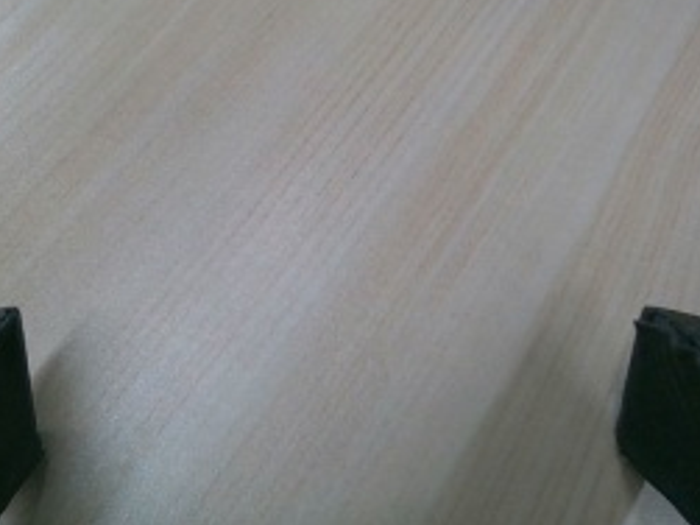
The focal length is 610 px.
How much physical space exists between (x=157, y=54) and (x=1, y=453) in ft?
0.283

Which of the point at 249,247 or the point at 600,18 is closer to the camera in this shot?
the point at 249,247

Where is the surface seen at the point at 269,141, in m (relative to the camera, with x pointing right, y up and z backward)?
(-0.016, 0.024, -0.118)

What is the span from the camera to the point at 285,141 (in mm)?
118

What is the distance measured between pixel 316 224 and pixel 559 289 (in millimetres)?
44

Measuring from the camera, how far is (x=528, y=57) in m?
0.135

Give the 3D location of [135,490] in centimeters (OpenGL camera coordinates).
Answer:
(-3.3, -3.5, -8.8)

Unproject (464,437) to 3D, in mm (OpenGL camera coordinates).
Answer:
(18, -28, -99)

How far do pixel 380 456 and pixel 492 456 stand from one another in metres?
0.018

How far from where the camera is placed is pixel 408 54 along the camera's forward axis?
0.132 metres

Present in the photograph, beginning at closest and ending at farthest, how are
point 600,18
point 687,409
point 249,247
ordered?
point 687,409 → point 249,247 → point 600,18

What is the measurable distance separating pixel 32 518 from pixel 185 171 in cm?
6.5

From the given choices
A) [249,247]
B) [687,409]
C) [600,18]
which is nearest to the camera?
[687,409]

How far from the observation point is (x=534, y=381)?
0.105m

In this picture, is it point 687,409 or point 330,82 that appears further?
point 330,82

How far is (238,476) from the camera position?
0.091 meters

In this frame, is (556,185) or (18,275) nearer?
(18,275)

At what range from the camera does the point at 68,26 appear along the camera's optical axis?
0.405 ft

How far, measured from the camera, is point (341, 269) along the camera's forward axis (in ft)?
0.357

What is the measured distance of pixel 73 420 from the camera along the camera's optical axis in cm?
9.1

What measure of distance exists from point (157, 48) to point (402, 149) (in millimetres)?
55

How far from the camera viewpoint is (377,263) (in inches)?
4.33

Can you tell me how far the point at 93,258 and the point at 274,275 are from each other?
1.28 inches
